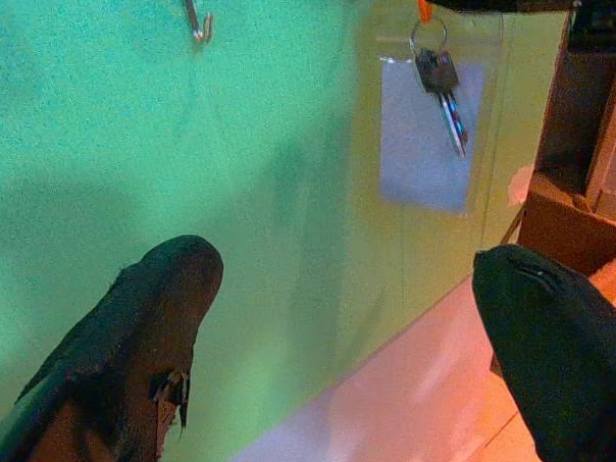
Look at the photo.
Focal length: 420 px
Question: How far from the point at column 184, row 213 is the point at column 601, row 392 (cm)? Tell me briefly.
Answer: Looks like 16.4 centimetres.

Question: Camera-to-point at column 430, row 304 range (cm)? Tell me briefly.
Answer: Its depth is about 38.1 centimetres.

Question: At which pixel can you see the keys, and how far away, in cm?
Answer: column 440, row 84, 20.1 centimetres

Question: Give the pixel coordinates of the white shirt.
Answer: This photo doesn't show any white shirt.

